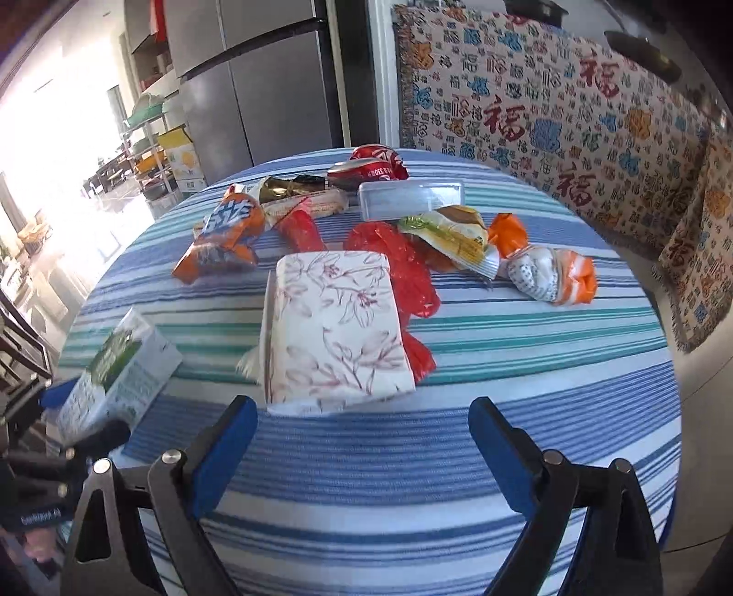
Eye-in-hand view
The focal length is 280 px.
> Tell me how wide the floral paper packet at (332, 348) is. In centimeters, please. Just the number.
7.1
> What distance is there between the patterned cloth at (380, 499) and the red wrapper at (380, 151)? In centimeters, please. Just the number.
29.6
